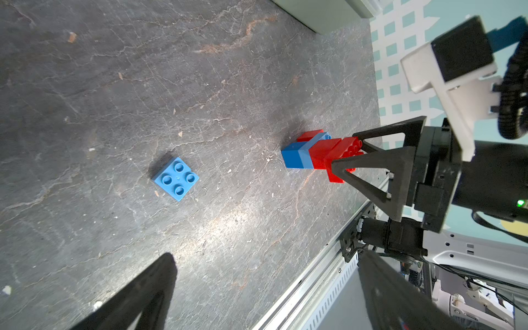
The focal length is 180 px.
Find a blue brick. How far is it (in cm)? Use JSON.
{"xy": [175, 178], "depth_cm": 18.8}
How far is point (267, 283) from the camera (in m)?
0.29
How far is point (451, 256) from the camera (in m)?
0.36
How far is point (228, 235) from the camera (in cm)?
24.8
